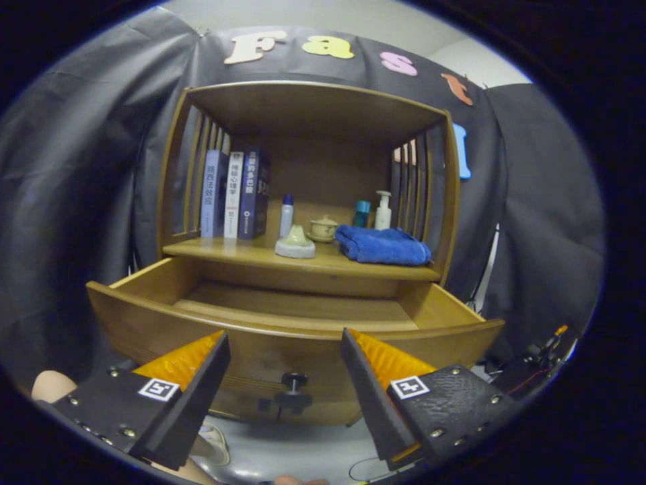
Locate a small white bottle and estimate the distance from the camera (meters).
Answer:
[286, 214], 0.598 meters

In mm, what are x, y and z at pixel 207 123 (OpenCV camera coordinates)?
(-289, -373, 447)

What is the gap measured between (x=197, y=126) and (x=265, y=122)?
0.198m

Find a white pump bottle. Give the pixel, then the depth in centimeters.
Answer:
[383,209], 63.2 centimeters

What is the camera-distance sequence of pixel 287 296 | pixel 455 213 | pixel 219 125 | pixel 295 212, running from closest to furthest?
1. pixel 455 213
2. pixel 287 296
3. pixel 219 125
4. pixel 295 212

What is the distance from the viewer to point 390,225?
66.0 cm

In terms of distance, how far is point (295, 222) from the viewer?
70.6 cm

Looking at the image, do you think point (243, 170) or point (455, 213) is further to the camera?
point (243, 170)

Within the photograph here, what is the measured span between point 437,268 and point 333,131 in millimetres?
505

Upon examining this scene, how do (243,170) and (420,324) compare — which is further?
(243,170)

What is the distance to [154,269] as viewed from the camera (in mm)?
282

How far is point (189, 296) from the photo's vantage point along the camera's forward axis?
0.389m

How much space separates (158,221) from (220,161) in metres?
0.259

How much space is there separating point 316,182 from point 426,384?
69.5 centimetres

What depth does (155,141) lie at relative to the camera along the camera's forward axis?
55.4 centimetres

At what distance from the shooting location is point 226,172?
1.746 feet

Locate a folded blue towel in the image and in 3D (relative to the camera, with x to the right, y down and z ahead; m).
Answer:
[382,244], at (0.115, 0.004, 0.416)

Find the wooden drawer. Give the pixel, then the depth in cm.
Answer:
(290, 317), 38.5 cm

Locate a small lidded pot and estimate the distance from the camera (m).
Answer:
(323,229), 0.597 m

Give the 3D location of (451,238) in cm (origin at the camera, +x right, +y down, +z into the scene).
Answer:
(24.9, -1.2, 37.1)

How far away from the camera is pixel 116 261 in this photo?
50.2cm

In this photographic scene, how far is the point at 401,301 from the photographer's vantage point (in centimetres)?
48.4

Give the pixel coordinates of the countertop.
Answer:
[256,255]
